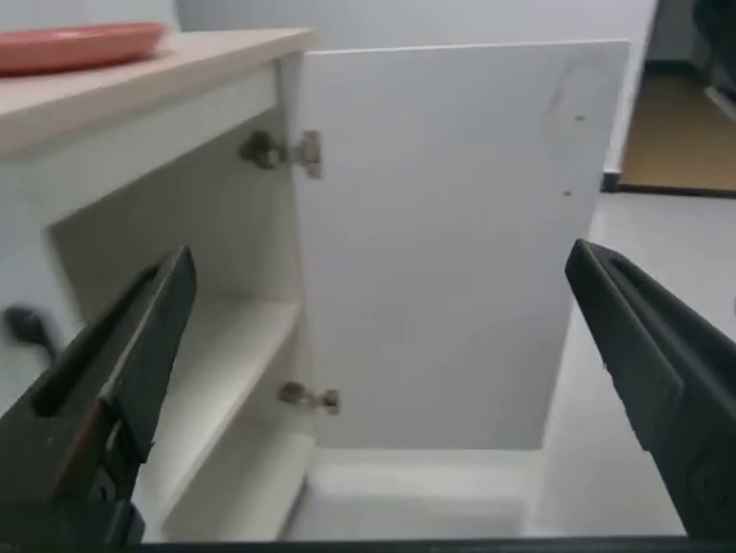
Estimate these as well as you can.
Of pixel (207, 201) and the pink plate at (50, 47), which one is farther from the camera?
Answer:
pixel (207, 201)
how far apart the pink plate at (50, 47) and pixel (207, 201)
Give it in inches.
Answer:
about 13.1 inches
Camera-to-pixel (560, 164) range? Give it in inches.
Answer:
about 24.0 inches
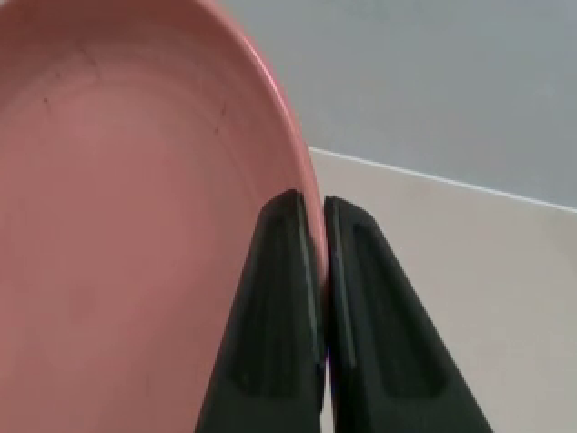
Of pixel (131, 211) and pixel (428, 146), which one is farther from the camera?
Answer:
pixel (428, 146)
how far apart pixel (177, 304) and pixel (131, 211)
Give it in inches.
Answer:
about 1.2 inches
Camera-to-pixel (357, 295) range? Give it in inches.
Answer:
about 3.8 inches
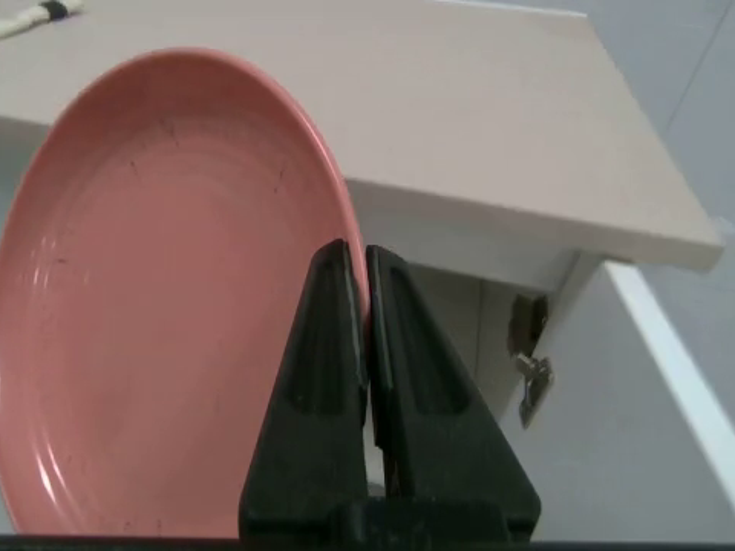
Of pixel (205, 219) and pixel (288, 421), which one is farther from the camera?
Answer:
pixel (205, 219)
how far apart the pink plate at (164, 291) and pixel (196, 498)
Give it in inches.
Answer:
about 2.6 inches
Camera-to-pink plate at (164, 291) range? Give it in inches.
Answer:
about 6.4 inches
